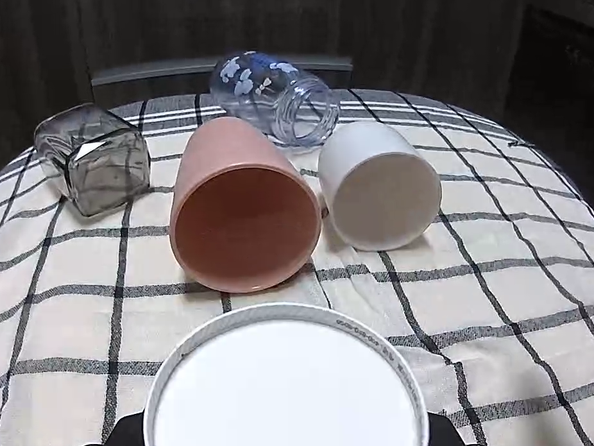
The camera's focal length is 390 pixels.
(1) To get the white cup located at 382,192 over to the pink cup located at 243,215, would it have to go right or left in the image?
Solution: Left
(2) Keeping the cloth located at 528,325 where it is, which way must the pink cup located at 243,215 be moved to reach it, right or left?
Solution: Right
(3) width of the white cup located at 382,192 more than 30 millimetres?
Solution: Yes
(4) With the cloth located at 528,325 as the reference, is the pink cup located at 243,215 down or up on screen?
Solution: Up
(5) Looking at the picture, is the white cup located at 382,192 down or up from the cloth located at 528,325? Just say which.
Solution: Up
